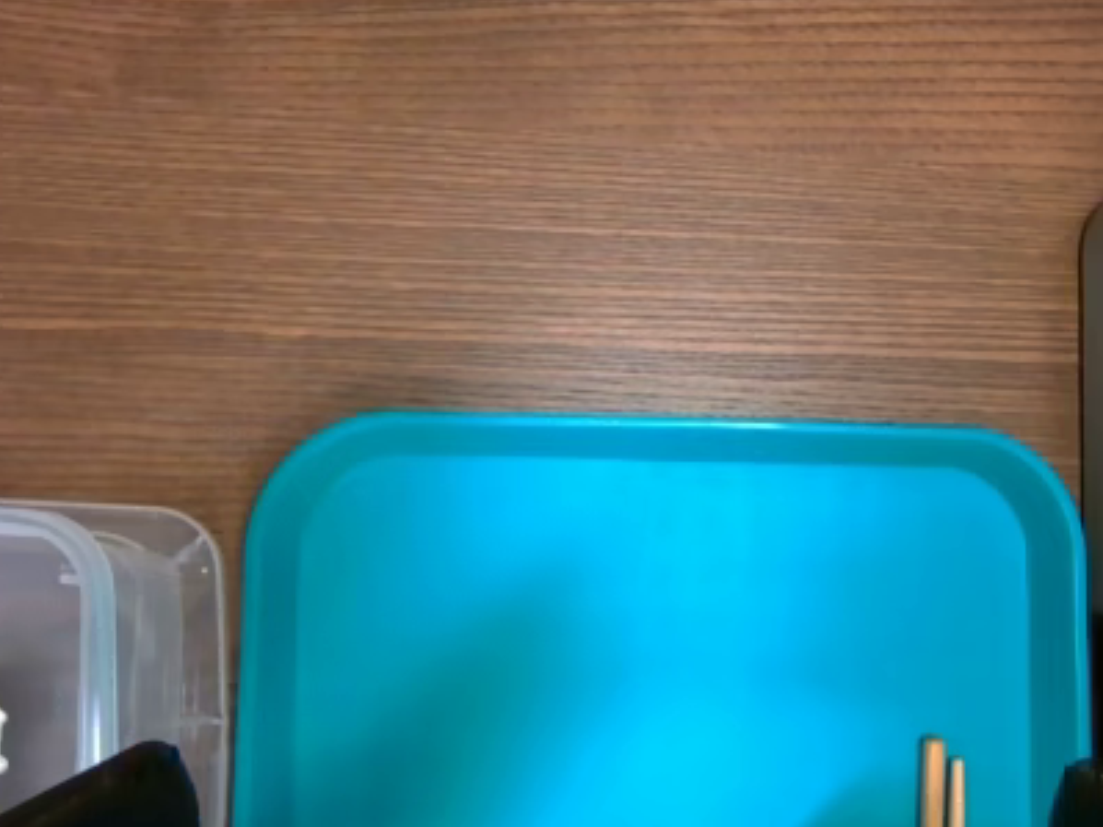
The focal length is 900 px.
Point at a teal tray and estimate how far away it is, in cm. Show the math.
Pixel: (617, 629)
Opposite edges: (241, 692), (1085, 692)
Size in the image = 1085 - 241 = 844 px
Actual size: about 29.8 cm
Distance = focal length * actual size / size in the image = 900 * 29.8 / 844 = 31.8 cm
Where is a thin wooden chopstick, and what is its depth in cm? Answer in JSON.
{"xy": [932, 792], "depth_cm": 33.0}
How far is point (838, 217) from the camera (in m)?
0.350
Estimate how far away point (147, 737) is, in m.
0.290
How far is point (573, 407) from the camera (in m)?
0.327
